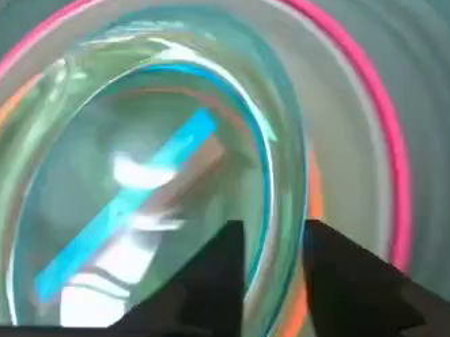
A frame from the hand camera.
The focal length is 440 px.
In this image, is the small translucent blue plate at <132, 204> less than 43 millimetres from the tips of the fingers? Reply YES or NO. NO
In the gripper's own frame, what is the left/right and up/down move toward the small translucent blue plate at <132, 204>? left 50 millimetres, down 22 millimetres
